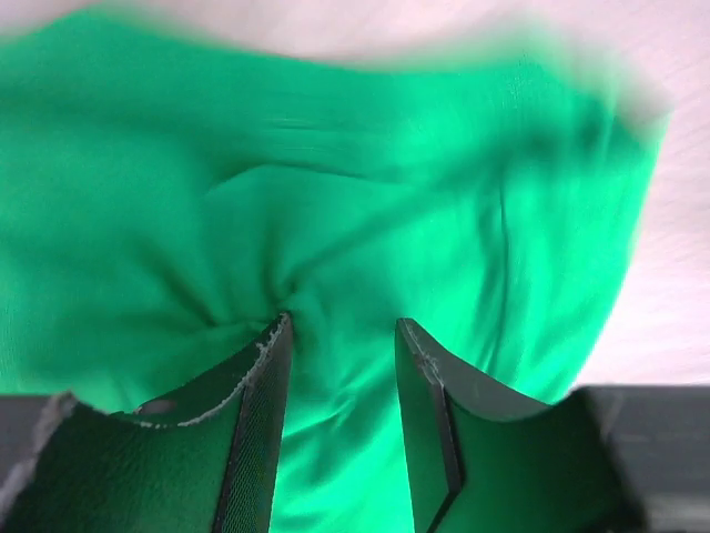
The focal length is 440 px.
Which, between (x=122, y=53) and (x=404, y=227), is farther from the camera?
(x=404, y=227)

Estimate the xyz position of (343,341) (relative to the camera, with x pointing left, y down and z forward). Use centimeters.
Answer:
(0.4, 2.5, 15.3)

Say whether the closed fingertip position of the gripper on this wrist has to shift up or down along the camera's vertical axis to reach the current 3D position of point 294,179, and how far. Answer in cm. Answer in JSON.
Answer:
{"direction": "up", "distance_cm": 4.6}

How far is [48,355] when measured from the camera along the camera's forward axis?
0.122m

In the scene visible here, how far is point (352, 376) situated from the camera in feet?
0.517

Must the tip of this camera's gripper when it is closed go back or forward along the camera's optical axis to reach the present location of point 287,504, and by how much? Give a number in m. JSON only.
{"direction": "forward", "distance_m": 0.019}

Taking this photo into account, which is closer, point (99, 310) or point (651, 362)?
point (99, 310)

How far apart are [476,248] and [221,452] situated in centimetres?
12.1

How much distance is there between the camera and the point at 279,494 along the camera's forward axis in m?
0.164

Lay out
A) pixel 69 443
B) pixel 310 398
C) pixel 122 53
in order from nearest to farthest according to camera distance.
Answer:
pixel 69 443
pixel 122 53
pixel 310 398

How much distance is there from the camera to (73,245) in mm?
117

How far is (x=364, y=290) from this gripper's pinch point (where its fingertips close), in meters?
0.013

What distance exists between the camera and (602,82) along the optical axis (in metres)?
0.166

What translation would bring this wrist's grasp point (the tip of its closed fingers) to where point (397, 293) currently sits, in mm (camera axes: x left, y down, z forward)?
(-18, -9, 6)

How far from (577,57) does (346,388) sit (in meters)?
0.148

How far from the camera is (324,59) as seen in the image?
0.130m

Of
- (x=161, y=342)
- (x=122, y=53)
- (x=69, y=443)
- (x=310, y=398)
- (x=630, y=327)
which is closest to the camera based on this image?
(x=69, y=443)

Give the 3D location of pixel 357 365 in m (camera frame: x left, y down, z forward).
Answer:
(-0.001, 0.035, 0.158)

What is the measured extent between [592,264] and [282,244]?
132mm

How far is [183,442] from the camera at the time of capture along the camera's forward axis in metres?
0.049

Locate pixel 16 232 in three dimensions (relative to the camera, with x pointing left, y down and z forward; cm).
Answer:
(8.7, -0.9, 11.0)

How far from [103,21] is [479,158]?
0.383ft

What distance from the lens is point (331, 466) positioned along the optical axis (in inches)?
6.58

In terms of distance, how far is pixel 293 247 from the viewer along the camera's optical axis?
0.137 meters

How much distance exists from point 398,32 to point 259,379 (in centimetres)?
11.2

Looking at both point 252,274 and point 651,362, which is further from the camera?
point 651,362

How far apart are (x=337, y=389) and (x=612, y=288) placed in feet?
0.435
